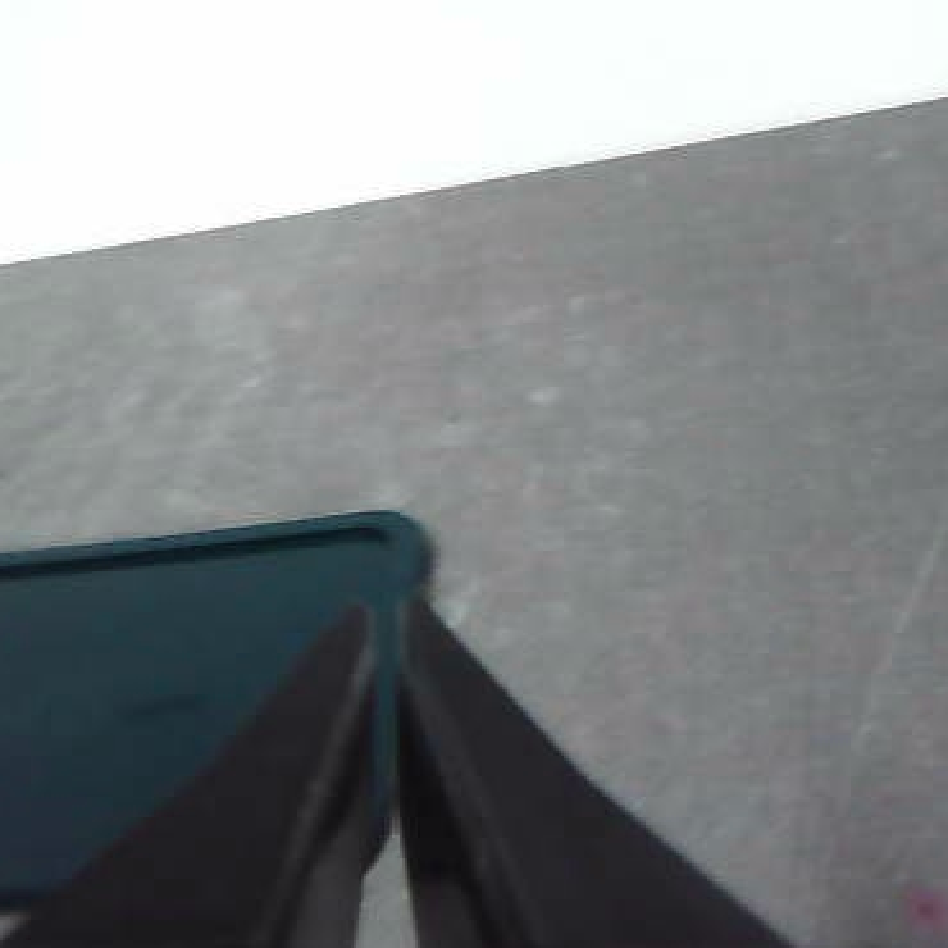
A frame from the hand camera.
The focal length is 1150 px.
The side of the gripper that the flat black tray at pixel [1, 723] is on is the left.
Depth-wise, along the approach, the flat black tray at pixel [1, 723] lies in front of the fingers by 22.0 cm.
